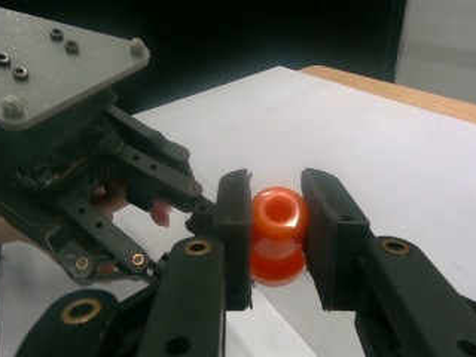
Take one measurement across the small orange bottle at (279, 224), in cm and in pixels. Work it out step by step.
True span ~ 2.9 cm
Opposite edges: (278, 285), (281, 188)
Span in the image = sqrt((281 - 278)**2 + (285 - 188)**2) = 97 px
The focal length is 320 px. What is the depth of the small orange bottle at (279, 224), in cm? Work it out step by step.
Depth = focal length * true span / span in the image = 320 * 2.9 / 97 = 9.6 cm
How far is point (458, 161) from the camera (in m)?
0.32
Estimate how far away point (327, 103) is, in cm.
47.2
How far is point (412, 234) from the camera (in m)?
0.26
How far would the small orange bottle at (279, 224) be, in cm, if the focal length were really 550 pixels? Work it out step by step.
Depth = focal length * true span / span in the image = 550 * 2.9 / 97 = 16.4 cm
